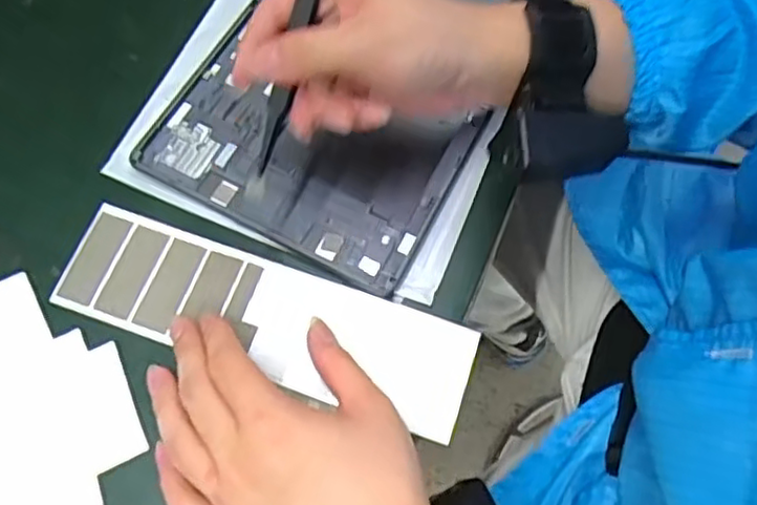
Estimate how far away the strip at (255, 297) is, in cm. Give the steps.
Edges: (75, 254), (466, 389)
Physical size: about 21.6 cm
Size in the image = sqrt((466 - 75)^2 + (389 - 254)^2) = 414 px
Focal length: about 680 px
Distance = focal length * physical size / size in the image = 680 * 21.6 / 414 = 35.5 cm
